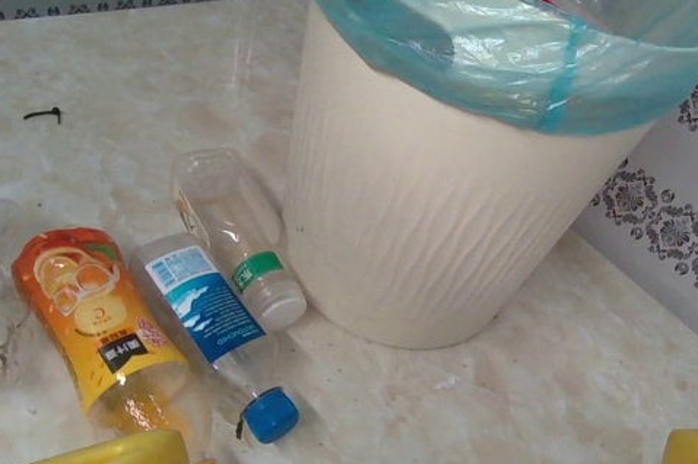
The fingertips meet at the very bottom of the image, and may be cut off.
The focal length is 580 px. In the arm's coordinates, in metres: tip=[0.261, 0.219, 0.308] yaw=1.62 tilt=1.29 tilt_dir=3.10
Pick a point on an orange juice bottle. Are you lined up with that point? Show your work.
Orange juice bottle: at (95, 323)
Going straight down, the gripper lands: below the picture
Gap right in the picture: about -0.131 m
Gap up in the picture: about 0.174 m
Picture right, in the arm's axes = (cos(yaw), sin(yaw)) = (cos(1.62), sin(1.62)) = (-0.049, 0.999)
Picture up, in the arm's axes = (-sin(yaw), cos(yaw)) = (-0.999, -0.049)
Move = gap right * picture right + gap up * picture up = -0.131 * (-0.049, 0.999) + 0.174 * (-0.999, -0.049) = (-0.167, -0.139) m
Target = tip + move = (0.261, 0.219) + (-0.167, -0.139) = (0.094, 0.080) m
Length of the move = sqrt((-0.167)^2 + (-0.139)^2) = 0.217 m
Lined up (within 0.02 m)? 0.217 >= 0.02, so no
